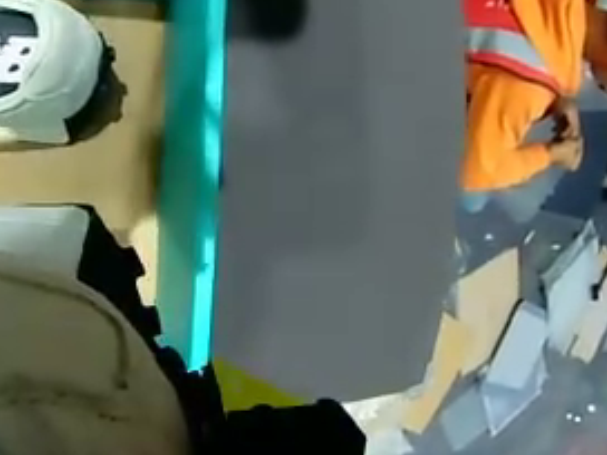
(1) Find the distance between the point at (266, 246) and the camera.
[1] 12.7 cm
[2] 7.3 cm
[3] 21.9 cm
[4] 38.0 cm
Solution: 4
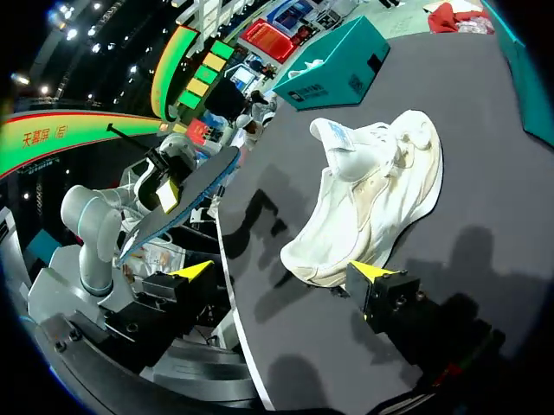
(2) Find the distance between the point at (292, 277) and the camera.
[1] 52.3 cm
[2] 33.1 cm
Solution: 2
